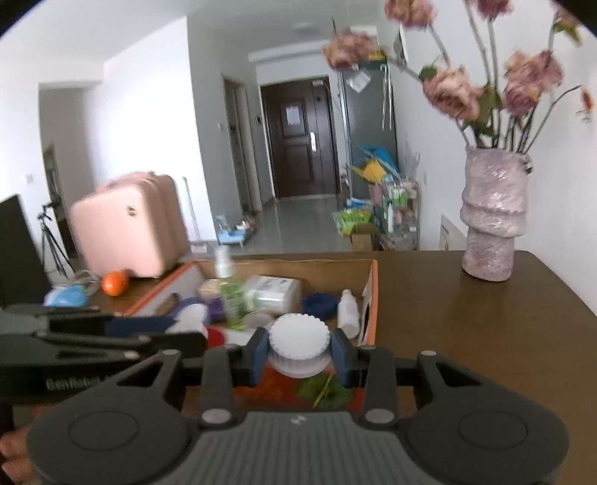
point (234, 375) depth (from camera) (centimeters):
9.2
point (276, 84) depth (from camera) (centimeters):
396.3
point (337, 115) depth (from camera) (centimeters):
406.2
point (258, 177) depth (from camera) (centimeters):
410.4
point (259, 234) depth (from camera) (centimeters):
331.4
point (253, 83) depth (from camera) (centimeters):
383.9
